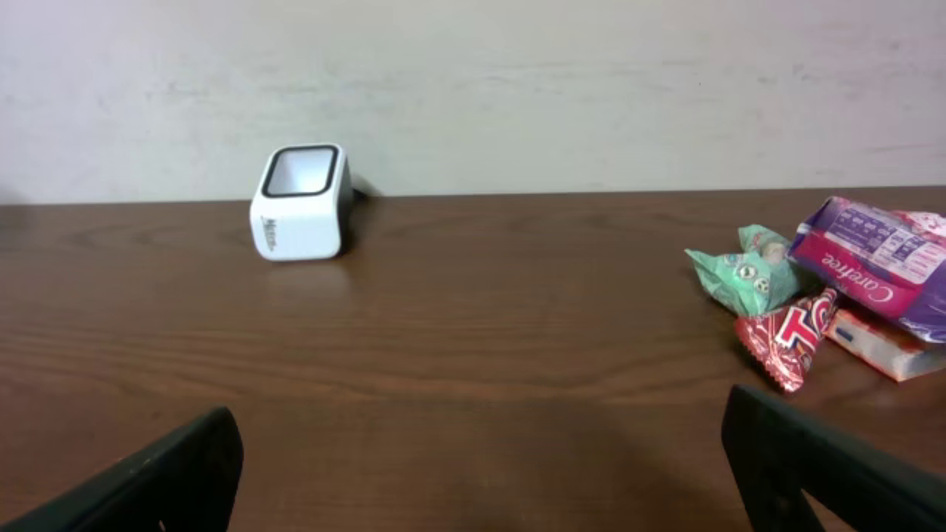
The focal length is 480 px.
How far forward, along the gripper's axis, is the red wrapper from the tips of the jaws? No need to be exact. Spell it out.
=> nineteen centimetres
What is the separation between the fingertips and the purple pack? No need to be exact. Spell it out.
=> thirty-four centimetres
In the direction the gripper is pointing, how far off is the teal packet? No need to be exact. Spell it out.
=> twenty-six centimetres
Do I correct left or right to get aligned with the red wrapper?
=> right
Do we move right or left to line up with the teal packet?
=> right
